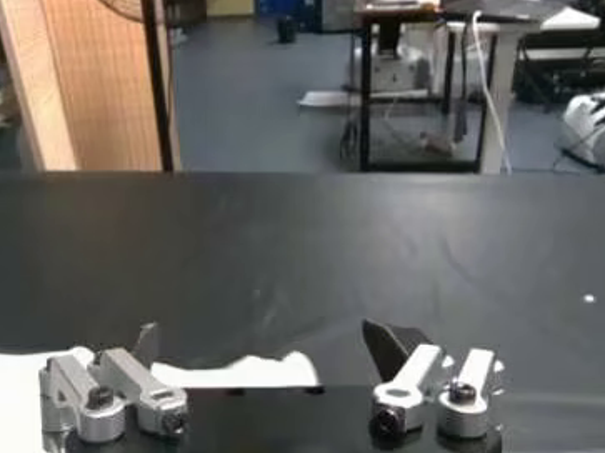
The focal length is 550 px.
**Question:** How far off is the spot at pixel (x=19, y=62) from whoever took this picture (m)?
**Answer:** It's about 1.038 m away.

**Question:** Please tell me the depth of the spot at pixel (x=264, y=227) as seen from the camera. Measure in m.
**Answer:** About 0.520 m from the camera.

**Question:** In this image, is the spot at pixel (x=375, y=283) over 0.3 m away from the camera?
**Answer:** yes

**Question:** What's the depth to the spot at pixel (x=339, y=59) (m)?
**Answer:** 4.765 m.

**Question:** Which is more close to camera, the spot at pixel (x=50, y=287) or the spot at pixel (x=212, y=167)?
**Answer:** The nearer one is the spot at pixel (x=50, y=287).

